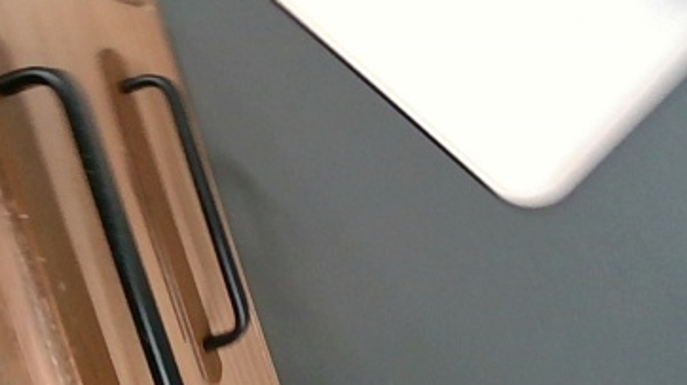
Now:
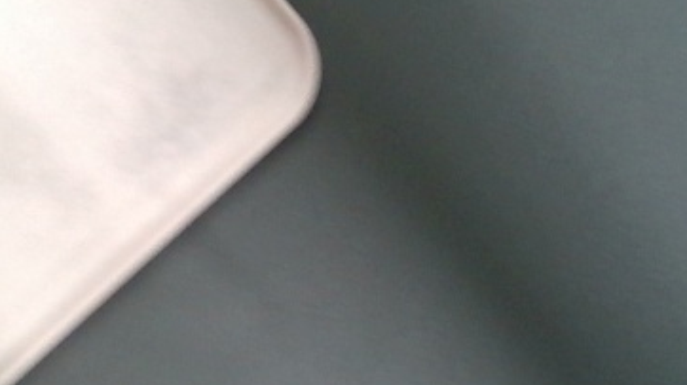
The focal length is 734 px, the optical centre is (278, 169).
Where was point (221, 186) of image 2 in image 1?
out of view
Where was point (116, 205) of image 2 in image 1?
[657, 38]
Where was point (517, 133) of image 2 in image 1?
out of view
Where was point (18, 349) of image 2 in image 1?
[597, 138]
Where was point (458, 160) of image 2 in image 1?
out of view
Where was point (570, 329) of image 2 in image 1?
out of view
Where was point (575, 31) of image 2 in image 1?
out of view
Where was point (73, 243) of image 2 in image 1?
[629, 66]
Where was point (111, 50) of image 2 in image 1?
out of view
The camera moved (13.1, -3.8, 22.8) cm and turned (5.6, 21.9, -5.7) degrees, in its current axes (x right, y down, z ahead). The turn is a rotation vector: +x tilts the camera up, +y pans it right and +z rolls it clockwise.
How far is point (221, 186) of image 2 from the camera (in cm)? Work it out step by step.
Match in image 1: out of view, so can't triangulate
Depth by eye: about 34.0 cm
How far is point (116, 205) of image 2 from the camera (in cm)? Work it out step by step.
Match in image 1: (657, 38)
Lens distortion: small
With the camera's turn undone = (657, 38) rotated by (-5.6, -21.9, 5.7) degrees = (352, 142)
Shift in x = 352 - 116 = 236 px
Pixels from centre = 352 - 278 = 74 px
Depth = (focal length * move right - pixels from centre * move ahead) / shift = (734 * 13.1 - 74 * 22.8) / 236 = (9615.4 - 1687.2) / 236 = 7928.2 / 236 = 33.6 cm
